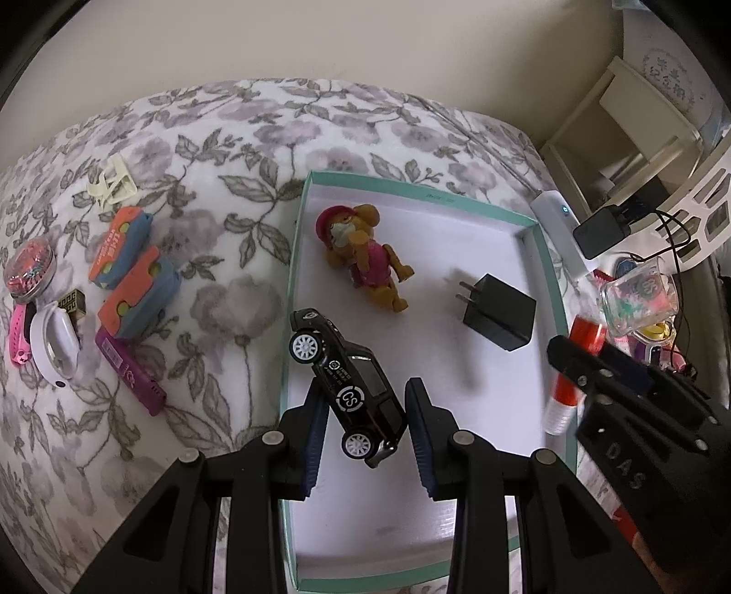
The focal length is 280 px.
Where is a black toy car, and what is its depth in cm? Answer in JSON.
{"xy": [347, 379], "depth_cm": 10.4}
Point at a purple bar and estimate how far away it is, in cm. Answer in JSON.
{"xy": [130, 370], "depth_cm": 13.7}
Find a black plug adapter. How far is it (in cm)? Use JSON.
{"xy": [498, 311], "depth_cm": 19.0}
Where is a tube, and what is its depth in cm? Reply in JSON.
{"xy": [564, 398], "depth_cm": 12.7}
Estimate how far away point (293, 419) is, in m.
0.087
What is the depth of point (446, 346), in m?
0.201
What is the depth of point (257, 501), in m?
0.051
